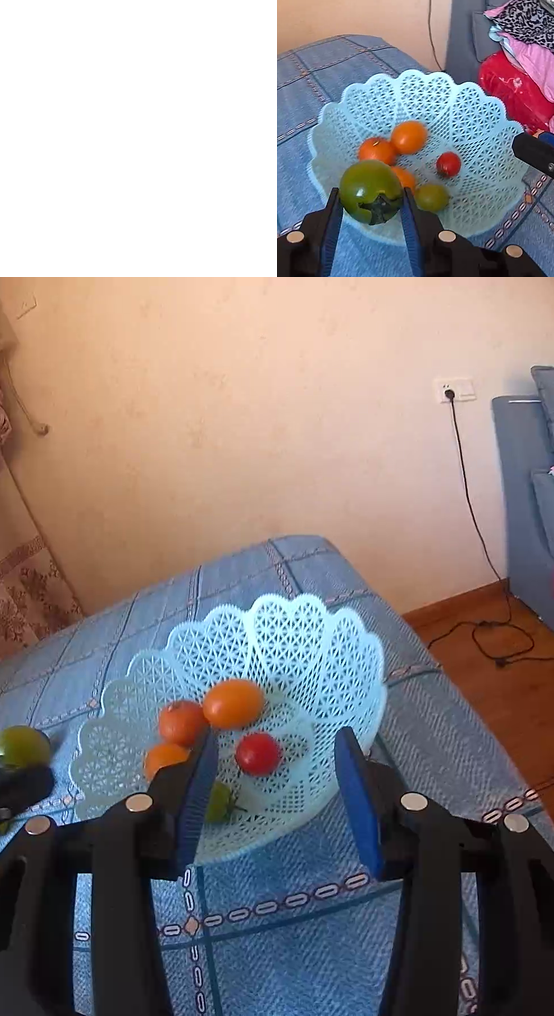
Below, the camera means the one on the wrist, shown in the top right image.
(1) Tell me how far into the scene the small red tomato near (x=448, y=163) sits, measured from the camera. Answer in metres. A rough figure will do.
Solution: 0.23
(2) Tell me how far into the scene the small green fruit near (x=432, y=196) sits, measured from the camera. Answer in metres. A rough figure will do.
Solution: 0.20
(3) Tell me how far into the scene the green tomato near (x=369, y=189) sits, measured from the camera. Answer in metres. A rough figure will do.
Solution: 0.10
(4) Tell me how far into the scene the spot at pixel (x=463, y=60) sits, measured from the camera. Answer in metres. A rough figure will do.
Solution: 1.50
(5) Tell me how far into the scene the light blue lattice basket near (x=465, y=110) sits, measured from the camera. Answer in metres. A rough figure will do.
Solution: 0.28
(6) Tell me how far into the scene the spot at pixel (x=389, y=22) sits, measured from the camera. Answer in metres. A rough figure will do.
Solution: 1.17
